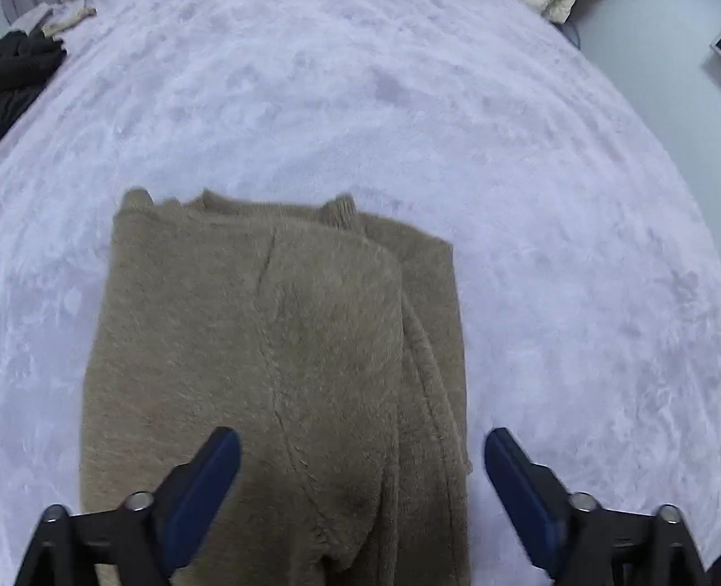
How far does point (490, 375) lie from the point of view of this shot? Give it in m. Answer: 0.213 m
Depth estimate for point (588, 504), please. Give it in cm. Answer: 5.8 cm
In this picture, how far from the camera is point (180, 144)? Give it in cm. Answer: 26.5 cm
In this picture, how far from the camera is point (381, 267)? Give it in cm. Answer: 20.0 cm
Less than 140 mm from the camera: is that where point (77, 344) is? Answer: no
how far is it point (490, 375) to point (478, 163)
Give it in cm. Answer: 19.0 cm
